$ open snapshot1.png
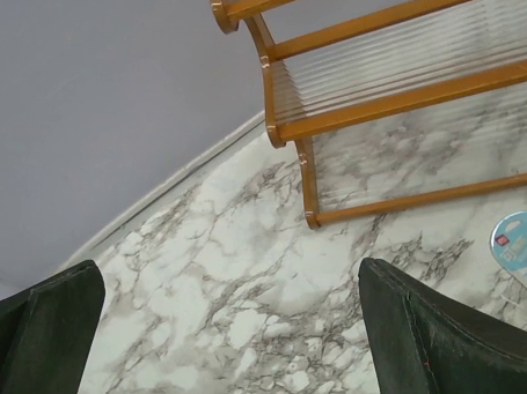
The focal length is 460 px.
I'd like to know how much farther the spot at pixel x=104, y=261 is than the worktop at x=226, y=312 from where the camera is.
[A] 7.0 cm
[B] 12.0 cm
[B] 12.0 cm
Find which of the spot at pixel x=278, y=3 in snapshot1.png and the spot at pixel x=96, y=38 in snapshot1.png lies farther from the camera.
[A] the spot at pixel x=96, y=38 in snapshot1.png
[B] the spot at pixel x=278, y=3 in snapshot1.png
[A] the spot at pixel x=96, y=38 in snapshot1.png
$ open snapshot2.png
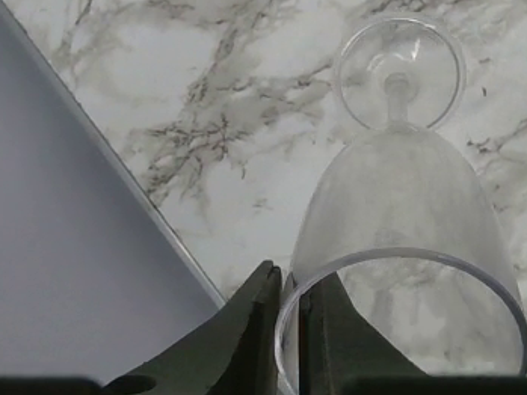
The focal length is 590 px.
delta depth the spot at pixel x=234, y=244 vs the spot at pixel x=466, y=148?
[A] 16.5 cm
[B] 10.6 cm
[B] 10.6 cm
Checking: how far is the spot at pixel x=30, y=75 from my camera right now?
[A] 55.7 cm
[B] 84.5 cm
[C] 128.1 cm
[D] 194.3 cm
[A] 55.7 cm
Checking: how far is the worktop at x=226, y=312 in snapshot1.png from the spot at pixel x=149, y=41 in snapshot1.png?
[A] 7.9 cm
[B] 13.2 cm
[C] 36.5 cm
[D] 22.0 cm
[C] 36.5 cm
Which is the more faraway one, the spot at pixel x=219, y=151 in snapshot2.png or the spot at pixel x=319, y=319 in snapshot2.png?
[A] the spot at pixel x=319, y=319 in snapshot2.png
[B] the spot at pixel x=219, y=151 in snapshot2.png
[B] the spot at pixel x=219, y=151 in snapshot2.png
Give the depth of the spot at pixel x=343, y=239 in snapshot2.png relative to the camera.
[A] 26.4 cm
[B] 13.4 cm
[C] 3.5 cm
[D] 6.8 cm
[B] 13.4 cm
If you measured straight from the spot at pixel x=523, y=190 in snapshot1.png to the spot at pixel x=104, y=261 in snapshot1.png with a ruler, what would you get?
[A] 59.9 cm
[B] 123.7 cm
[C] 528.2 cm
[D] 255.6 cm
[A] 59.9 cm
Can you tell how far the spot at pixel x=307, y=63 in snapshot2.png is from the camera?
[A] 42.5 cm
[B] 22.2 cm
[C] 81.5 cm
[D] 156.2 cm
[A] 42.5 cm
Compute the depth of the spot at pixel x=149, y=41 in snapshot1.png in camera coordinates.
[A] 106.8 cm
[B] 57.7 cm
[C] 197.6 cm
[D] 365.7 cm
[B] 57.7 cm
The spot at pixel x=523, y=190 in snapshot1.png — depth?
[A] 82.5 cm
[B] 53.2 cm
[B] 53.2 cm
